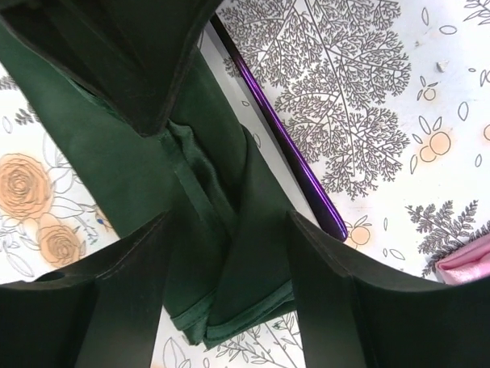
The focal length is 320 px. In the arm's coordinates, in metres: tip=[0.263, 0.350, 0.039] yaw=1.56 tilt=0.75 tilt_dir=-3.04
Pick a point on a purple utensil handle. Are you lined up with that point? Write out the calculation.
Purple utensil handle: pixel (327, 216)
Spot straight below the gripper: (229, 216)
Error right in the image ≈ 0.049 m
Error up in the image ≈ -0.002 m
Image right, in the arm's axes = (cos(yaw), sin(yaw)) = (cos(1.56), sin(1.56)) = (0.011, 1.000)
Image up, in the arm's axes = (-sin(yaw), cos(yaw)) = (-1.000, 0.011)
Move = error right × image right + error up × image up = 0.049 × (0.011, 1.000) + (-0.002) × (-1.000, 0.011) = (0.003, 0.049) m
Target = tip + move = (0.263, 0.350) + (0.003, 0.049) = (0.266, 0.399) m
Length of the move = √(0.003² + 0.049²) = 0.049 m
Lined up (within 0.02 m)? 0.049 ≥ 0.02, so no
